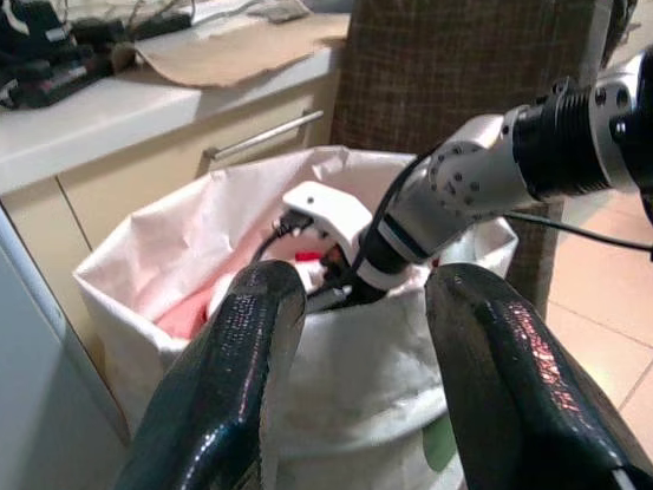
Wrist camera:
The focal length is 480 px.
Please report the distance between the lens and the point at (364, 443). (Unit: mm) From the lens, the point at (364, 443) is about 369 millimeters away.
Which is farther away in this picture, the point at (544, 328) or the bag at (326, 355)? Checking the point at (544, 328) against the bag at (326, 355), the farther from the camera turns out to be the bag at (326, 355).
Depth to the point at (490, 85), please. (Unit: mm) Relative to the camera, the point at (490, 85) sits at a depth of 625 millimeters.
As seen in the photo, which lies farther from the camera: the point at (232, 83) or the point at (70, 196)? From the camera's viewpoint, the farther of the point at (232, 83) and the point at (70, 196) is the point at (232, 83).
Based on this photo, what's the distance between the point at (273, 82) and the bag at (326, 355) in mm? The direct distance between the point at (273, 82) and the bag at (326, 355) works out to 489 millimeters.
